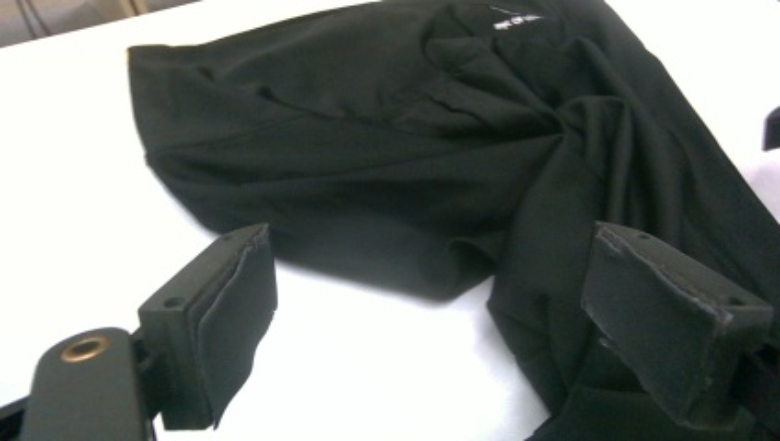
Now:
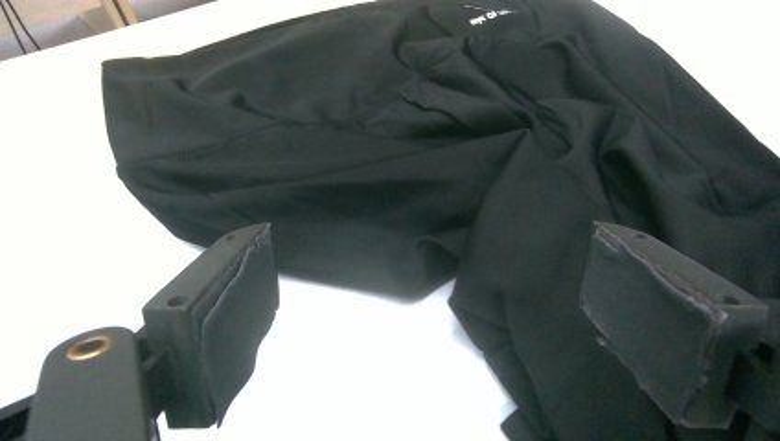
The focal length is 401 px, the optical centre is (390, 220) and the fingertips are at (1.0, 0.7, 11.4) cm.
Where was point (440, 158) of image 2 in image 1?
[470, 160]
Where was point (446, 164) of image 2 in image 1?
[476, 166]
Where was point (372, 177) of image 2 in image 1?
[402, 175]
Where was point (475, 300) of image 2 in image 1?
[513, 304]
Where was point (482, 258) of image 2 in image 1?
[521, 262]
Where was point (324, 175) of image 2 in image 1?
[353, 171]
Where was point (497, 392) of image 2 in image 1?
[527, 398]
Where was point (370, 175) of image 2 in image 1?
[400, 173]
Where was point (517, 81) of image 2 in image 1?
[546, 86]
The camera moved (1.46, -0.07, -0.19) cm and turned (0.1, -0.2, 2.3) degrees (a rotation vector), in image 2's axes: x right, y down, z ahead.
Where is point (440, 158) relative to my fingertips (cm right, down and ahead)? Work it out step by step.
In image 1: (470, 160)
Lens distortion: small
Corrected for the turn = (470, 160) rotated by (-0.1, 0.2, -2.3) degrees = (469, 157)
Disparity in x = 469 − 440 = 29 px
Pixels from centre = 469 − 390 = 79 px
Depth = (focal length × move right − pixels from centre × move ahead) ÷ disparity = (401 × 1.46 − 79 × (-0.19)) ÷ 29 = (585.46 − (-15.01)) ÷ 29 = 600.47 ÷ 29 = 20.7 cm
Right of the camera = (x − centre x) × depth ÷ focal length = (440 − 390) × 20.7 ÷ 401 = 2.6 cm
Down from the camera = (y − centre y) × depth ÷ focal length = (158 − 220) × 20.7 ÷ 401 = -3.2 cm
From the fingertips = (right, down, depth) − fingertips = (2.6, -3.2, 20.7) − (1.0, 0.7, 11.4) = (1.6, -3.9, 9.3) cm
Is that point where the fingertips would close? no
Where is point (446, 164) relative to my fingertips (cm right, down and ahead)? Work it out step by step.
In image 1: (476, 166)
Lens distortion: small
Corrected for the turn = (476, 166) rotated by (-0.1, 0.2, -2.3) degrees = (475, 163)
Disparity in x = 475 − 446 = 29 px
Pixels from centre = 475 − 390 = 85 px
Depth = (focal length × move right − pixels from centre × move ahead) ÷ disparity = (401 × 1.46 − 85 × (-0.19)) ÷ 29 = (585.46 − (-16.15)) ÷ 29 = 601.61 ÷ 29 = 20.7 cm
Right of the camera = (x − centre x) × depth ÷ focal length = (446 − 390) × 20.7 ÷ 401 = 2.9 cm
Down from the camera = (y − centre y) × depth ÷ focal length = (164 − 220) × 20.7 ÷ 401 = -2.9 cm
From the fingertips = (right, down, depth) − fingertips = (2.9, -2.9, 20.7) − (1.0, 0.7, 11.4) = (1.9, -3.6, 9.3) cm
Is that point where the fingertips would close? no
